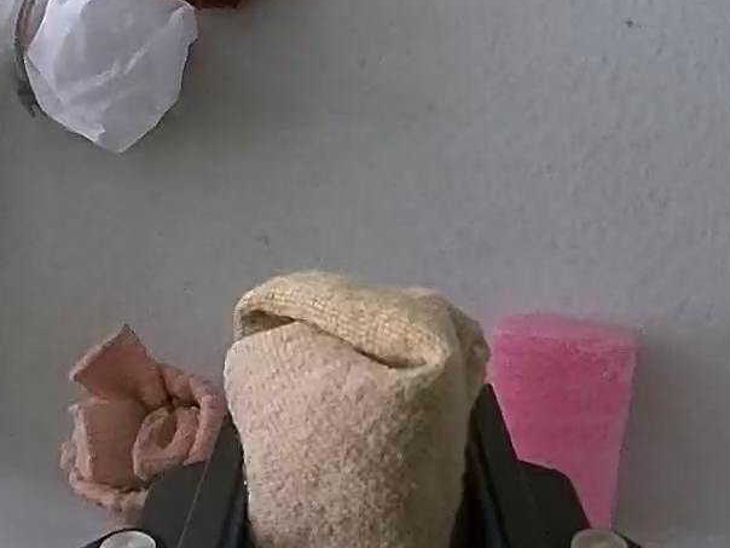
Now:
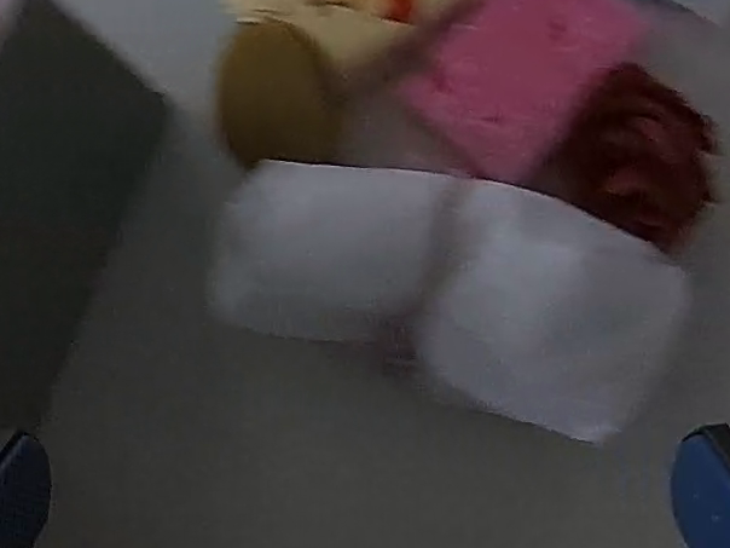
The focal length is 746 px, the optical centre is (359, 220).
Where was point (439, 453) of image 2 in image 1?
[95, 181]
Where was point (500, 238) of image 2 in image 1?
[51, 5]
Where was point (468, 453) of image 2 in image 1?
[112, 180]
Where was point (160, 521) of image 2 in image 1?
out of view
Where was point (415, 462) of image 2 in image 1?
[82, 189]
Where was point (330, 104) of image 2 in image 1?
out of view
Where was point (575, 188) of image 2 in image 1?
out of view
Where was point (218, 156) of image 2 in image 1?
out of view
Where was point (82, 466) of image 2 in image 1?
out of view
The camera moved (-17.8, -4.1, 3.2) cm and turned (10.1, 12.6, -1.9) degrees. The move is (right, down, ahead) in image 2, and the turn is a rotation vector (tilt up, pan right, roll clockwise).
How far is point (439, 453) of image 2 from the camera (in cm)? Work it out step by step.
Same point in image 1: (95, 181)
Lens distortion: too large to triangulate
Depth by eye: about 20.7 cm
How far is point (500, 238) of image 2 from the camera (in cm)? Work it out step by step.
Same point in image 1: (51, 5)
Lens distortion: too large to triangulate
Depth by eye: about 17.2 cm
